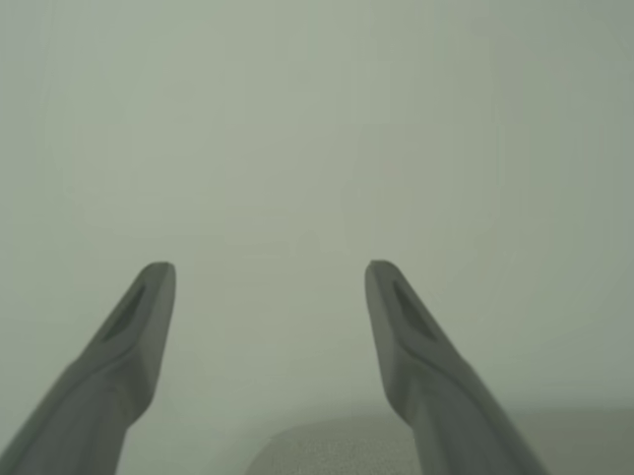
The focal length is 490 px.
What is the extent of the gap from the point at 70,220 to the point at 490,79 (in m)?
0.389

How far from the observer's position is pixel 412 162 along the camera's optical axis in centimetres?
43.7

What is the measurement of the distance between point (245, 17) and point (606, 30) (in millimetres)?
300

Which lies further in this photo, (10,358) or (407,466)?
(10,358)

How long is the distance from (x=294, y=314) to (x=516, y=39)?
31.0cm

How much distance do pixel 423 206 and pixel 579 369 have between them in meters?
0.264

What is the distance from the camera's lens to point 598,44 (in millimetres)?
417

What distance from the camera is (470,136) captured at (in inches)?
17.01

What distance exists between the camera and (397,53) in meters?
0.404

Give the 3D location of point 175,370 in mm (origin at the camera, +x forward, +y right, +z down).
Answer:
(481, -146, 138)

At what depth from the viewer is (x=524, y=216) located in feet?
1.513

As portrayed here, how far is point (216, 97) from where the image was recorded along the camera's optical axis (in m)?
0.402

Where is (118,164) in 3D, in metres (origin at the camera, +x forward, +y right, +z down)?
(0.412, -0.174, -0.064)

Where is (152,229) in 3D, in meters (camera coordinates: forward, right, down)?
(0.434, -0.152, -0.007)

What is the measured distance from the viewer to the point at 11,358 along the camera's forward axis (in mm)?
460

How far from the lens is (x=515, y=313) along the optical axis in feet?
1.624

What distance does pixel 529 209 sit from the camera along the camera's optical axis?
459mm

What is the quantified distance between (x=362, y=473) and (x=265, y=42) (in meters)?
0.353

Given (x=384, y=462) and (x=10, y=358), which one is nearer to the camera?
(x=384, y=462)

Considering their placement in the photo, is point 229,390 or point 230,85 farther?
point 229,390

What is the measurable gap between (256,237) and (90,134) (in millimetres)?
169
